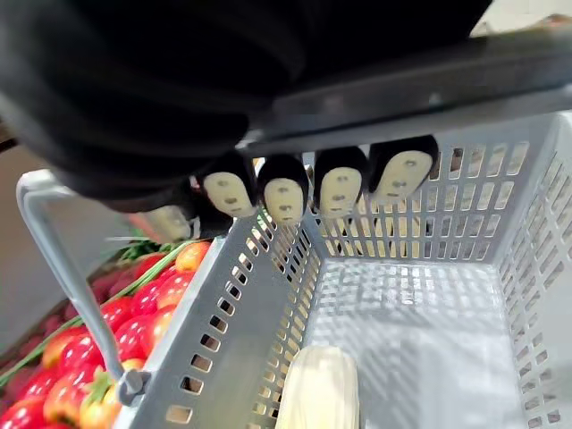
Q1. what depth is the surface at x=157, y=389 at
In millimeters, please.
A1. 161 mm

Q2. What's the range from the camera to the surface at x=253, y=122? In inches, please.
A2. 2.8 in

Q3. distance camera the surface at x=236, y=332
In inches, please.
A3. 9.0 in

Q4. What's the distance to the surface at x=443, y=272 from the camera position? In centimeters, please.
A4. 33.4 cm

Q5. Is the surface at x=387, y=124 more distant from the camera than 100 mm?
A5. No

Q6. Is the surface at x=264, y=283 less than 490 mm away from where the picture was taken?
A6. Yes

